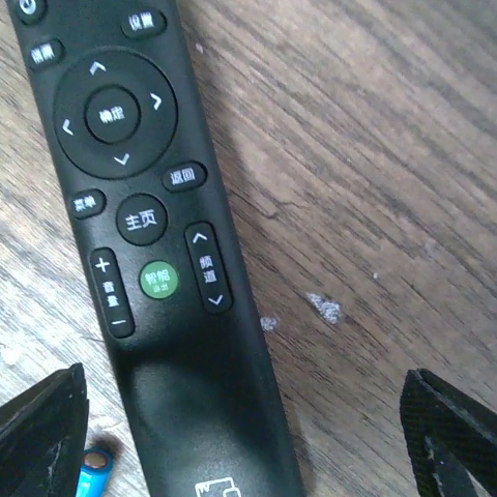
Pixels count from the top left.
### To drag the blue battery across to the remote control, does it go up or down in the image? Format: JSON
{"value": "up"}

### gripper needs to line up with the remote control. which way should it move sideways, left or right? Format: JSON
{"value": "left"}

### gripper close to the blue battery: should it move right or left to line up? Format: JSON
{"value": "left"}

